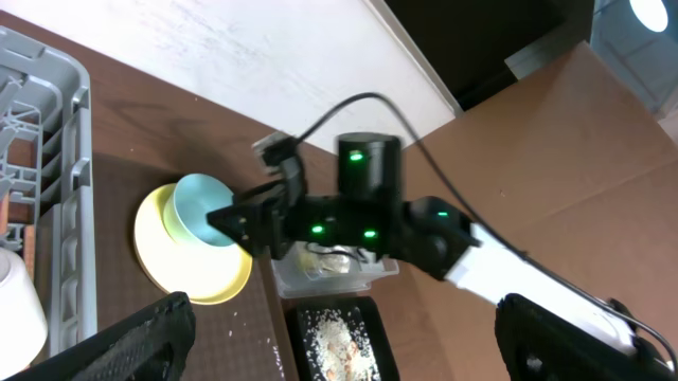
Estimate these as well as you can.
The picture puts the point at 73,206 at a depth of 320 millimetres.
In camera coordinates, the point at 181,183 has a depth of 480 millimetres.
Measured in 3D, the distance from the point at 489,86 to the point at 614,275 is 656 millimetres.
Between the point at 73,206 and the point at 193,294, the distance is 193 millimetres.
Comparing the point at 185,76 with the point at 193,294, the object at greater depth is the point at 185,76.
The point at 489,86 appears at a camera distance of 1135 millimetres.
